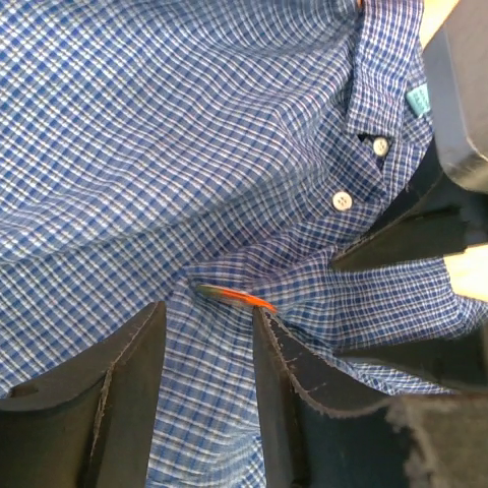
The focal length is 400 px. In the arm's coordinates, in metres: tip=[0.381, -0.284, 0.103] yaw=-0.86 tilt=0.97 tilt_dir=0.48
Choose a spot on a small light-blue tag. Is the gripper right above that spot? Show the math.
Small light-blue tag: pixel (417, 97)
Going straight down, the gripper lands at: (174, 304)
Error right in the picture ≈ 0.172 m
Error up in the picture ≈ 0.142 m
Picture right, in the arm's axes = (cos(yaw), sin(yaw)) = (cos(-0.86), sin(-0.86)) = (0.652, -0.758)
Picture up, in the arm's axes = (-sin(yaw), cos(yaw)) = (0.758, 0.652)
Move = error right × picture right + error up × picture up = 0.172 × (0.652, -0.758) + 0.142 × (0.758, 0.652) = (0.220, -0.038) m
Target = tip + move = (0.381, -0.284) + (0.220, -0.038) = (0.601, -0.322) m
Distance to move = √(0.220² + (-0.038)²) = 0.223 m
Lined up (within 0.02 m)? 0.223 ≥ 0.02, so no
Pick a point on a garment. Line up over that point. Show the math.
Garment: pixel (107, 157)
Going straight down, the gripper lands at: (174, 304)
Error right in the picture ≈ -0.036 m
Error up in the picture ≈ 0.080 m
Picture right, in the arm's axes = (cos(yaw), sin(yaw)) = (cos(-0.86), sin(-0.86)) = (0.652, -0.758)
Picture up, in the arm's axes = (-sin(yaw), cos(yaw)) = (0.758, 0.652)
Move = error right × picture right + error up × picture up = -0.036 × (0.652, -0.758) + 0.080 × (0.758, 0.652) = (0.037, 0.079) m
Target = tip + move = (0.381, -0.284) + (0.037, 0.079) = (0.418, -0.205) m
Distance to move = √(0.037² + 0.079²) = 0.087 m
Lined up before moving (within 0.02 m)? 0.087 ≥ 0.02, so no
